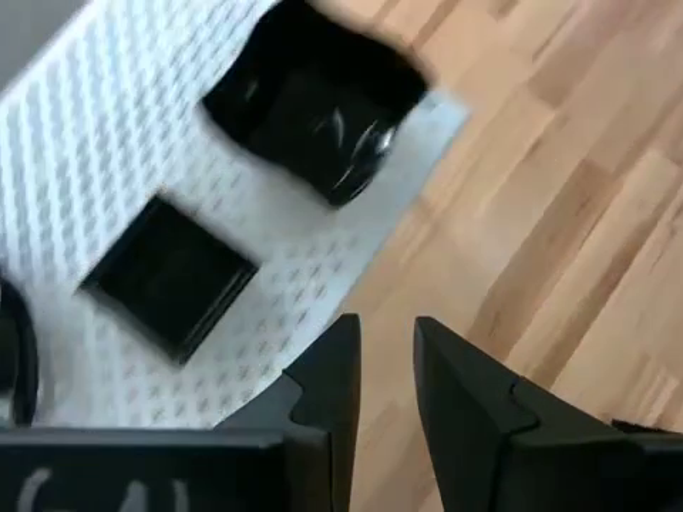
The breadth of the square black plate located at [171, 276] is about 6.1cm.
